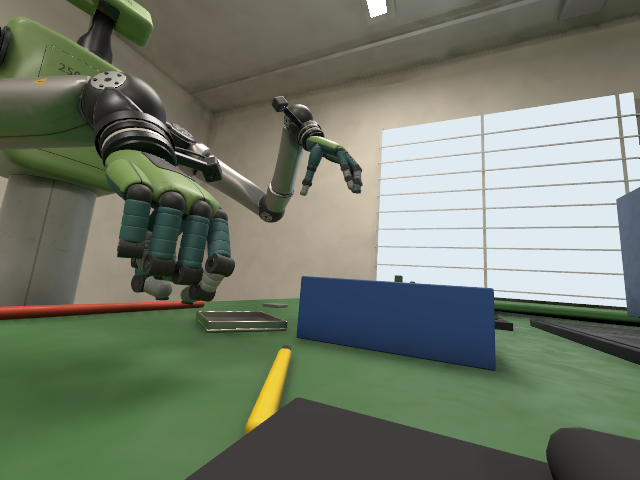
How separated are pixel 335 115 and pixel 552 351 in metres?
3.38

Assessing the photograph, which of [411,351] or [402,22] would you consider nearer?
[411,351]

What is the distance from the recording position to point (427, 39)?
8.847 feet

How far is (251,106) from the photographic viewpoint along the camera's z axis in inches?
153.95

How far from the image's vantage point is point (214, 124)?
13.611 feet

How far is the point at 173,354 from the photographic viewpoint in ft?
0.79

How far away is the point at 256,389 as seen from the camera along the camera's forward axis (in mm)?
179

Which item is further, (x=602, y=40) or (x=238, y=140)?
(x=238, y=140)

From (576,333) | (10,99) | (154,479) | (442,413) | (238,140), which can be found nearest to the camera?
(154,479)

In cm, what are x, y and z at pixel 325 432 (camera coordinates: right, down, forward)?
(0.2, 5.4, 7.7)

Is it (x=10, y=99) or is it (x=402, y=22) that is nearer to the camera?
(x=10, y=99)

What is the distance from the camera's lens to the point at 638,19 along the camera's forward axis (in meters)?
2.31

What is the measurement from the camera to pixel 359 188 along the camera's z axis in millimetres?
587

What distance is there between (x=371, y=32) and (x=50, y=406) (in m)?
3.35

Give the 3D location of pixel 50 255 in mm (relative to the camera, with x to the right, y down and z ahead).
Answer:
(-571, 33, 580)

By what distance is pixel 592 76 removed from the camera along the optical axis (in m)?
2.37

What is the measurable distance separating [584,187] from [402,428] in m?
3.02

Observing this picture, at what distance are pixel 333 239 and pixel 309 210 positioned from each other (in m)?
0.48

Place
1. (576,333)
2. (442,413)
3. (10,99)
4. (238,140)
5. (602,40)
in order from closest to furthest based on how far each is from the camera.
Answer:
(442,413) < (10,99) < (576,333) < (602,40) < (238,140)

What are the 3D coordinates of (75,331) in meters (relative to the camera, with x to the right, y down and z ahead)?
(-0.267, 0.100, 0.299)

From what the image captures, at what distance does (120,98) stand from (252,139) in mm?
3835

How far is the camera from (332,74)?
3.24 meters

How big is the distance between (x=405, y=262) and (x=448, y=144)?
4.035 ft
